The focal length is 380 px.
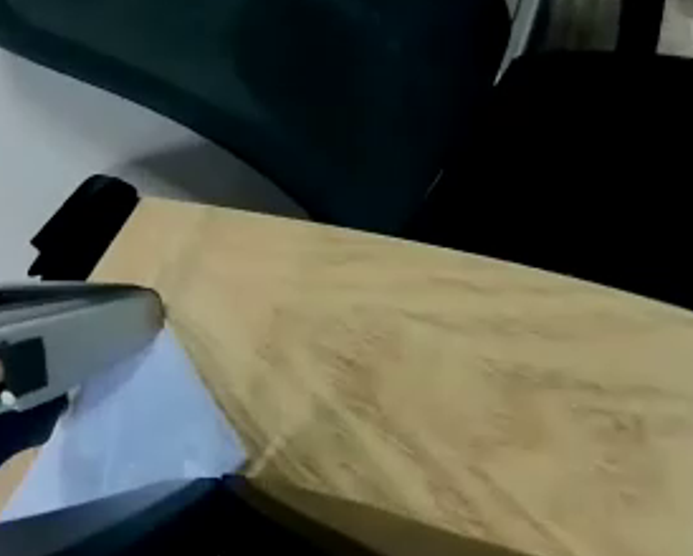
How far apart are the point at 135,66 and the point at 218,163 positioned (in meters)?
0.210

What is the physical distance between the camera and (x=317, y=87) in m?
0.380

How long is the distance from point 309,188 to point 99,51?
0.830 ft

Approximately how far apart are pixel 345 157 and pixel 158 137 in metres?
0.233

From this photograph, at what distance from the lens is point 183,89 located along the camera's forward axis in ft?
1.034

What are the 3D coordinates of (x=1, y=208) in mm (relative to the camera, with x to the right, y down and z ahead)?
(-366, -84, 299)

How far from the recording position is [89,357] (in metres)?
0.115

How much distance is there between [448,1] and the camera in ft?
1.450

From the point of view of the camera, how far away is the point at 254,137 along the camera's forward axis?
362mm

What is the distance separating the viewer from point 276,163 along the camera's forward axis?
386mm

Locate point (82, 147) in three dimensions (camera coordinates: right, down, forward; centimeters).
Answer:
(-29.4, -15.8, 35.5)

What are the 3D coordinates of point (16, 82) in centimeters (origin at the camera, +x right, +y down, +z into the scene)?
(-33.5, -22.3, 28.2)

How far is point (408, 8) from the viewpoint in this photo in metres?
0.413

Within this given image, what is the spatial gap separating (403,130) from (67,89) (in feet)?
1.297

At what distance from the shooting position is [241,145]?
0.361 meters

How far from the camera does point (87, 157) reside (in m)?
0.362
